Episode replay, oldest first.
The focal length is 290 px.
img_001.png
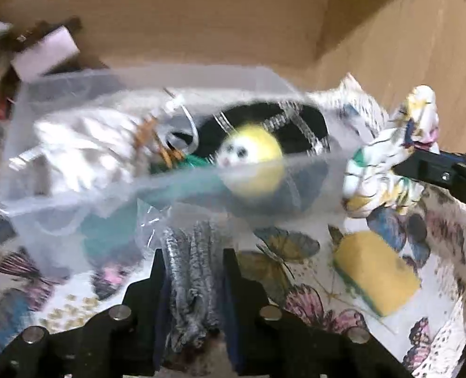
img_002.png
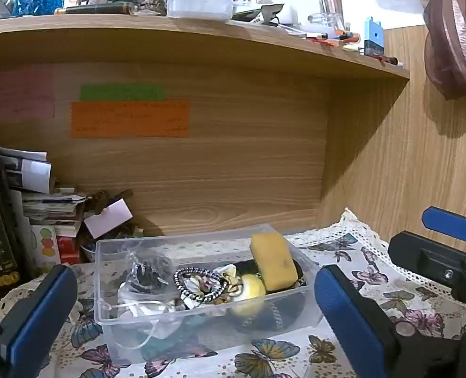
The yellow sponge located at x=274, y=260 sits 31.4 centimeters from the camera.
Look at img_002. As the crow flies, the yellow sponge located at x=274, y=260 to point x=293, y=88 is 38.6 centimeters.
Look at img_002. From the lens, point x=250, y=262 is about 34.1 centimeters away.
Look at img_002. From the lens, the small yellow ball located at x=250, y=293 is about 29.6 centimeters away.
